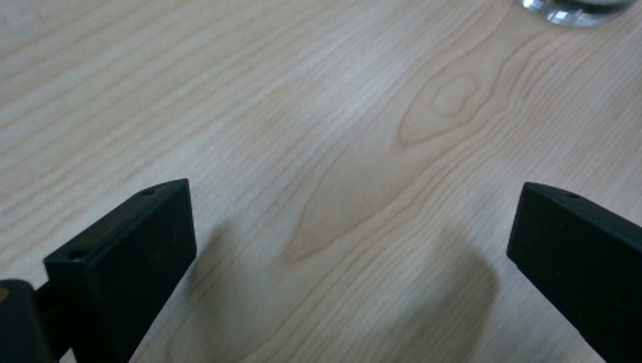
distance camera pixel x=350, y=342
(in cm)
9.2 cm
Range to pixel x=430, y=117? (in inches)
4.8 in
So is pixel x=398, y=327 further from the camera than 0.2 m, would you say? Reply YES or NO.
NO
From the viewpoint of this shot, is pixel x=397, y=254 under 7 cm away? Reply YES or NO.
NO
